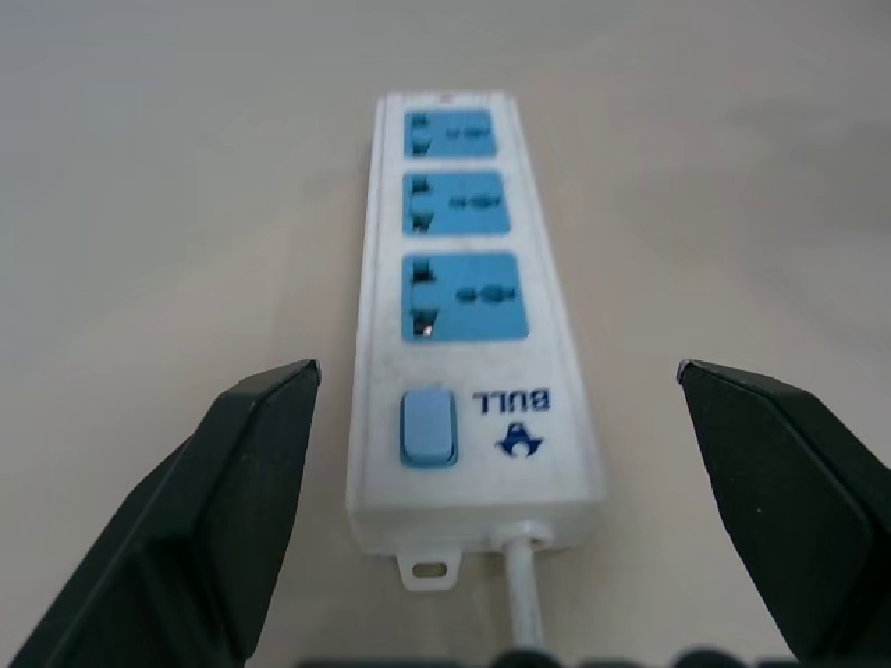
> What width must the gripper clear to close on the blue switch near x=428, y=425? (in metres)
0.012 m.
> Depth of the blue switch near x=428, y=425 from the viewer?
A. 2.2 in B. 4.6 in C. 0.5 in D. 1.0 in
B
